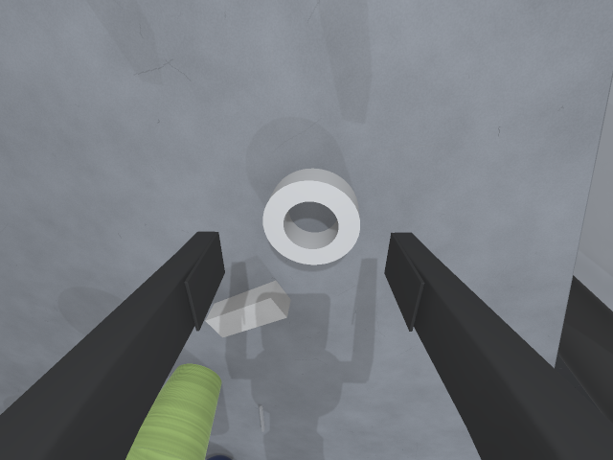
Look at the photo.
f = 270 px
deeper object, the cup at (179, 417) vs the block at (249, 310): the cup
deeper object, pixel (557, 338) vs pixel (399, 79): pixel (557, 338)
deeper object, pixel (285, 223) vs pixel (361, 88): pixel (285, 223)
